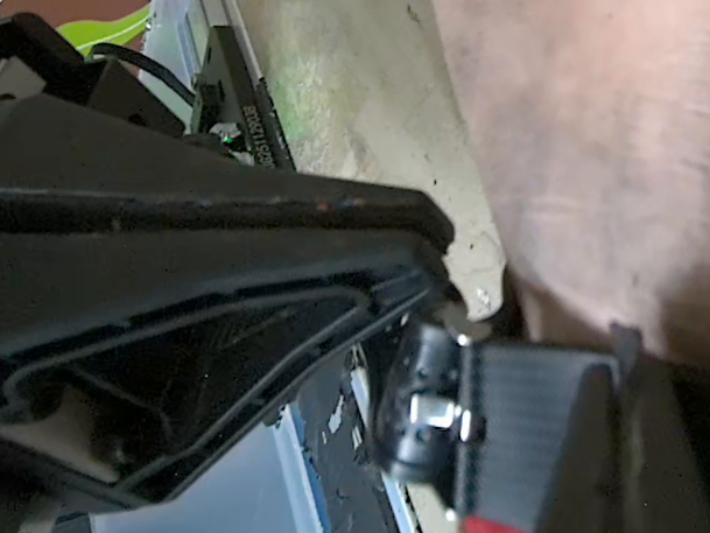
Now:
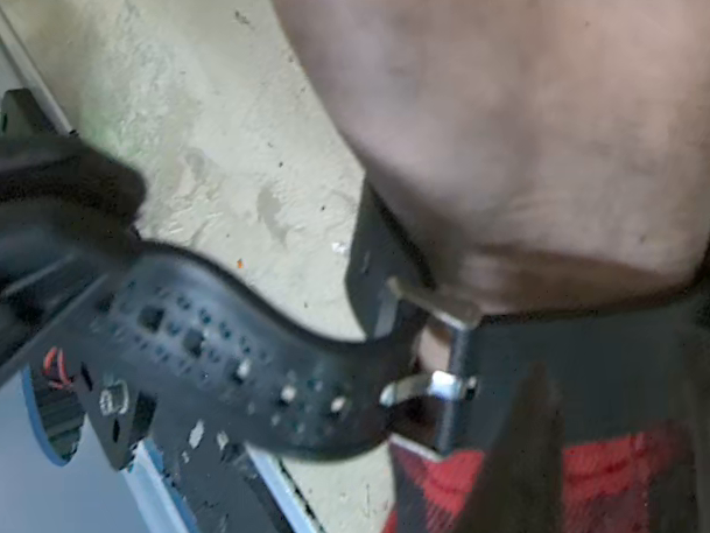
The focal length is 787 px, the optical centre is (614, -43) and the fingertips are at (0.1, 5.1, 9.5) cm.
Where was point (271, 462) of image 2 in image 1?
[396, 484]
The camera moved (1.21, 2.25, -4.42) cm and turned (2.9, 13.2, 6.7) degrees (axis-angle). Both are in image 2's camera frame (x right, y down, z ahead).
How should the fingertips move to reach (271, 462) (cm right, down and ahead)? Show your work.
Same point in image 1: (396, 484)
Lens distortion: small
With the camera's turn undone = (396, 484) rotated by (-2.9, -13.2, -6.7) degrees = (248, 632)
Parallax in y = 632 - 462 = 170 px
Pixels from centre = 632 - (-43) = 675 px
Depth = (focal length · move down - pixels from centre · move ahead) / parallax = (787 · 2.25 - 675 · (-4.42)) / 170 = (1770.75 - (-2983.5)) / 170 = 4754.25 / 170 = 28.0 cm
Right of the camera ≈ -12.2 cm
Down from the camera ≈ 16.8 cm
Offset = (right, down, depth) - fingertips = (-12.2, 16.8, 28.0) - (0.1, 5.1, 9.5) = (-12.3, 11.7, 18.5) cm
Between the fingers? no
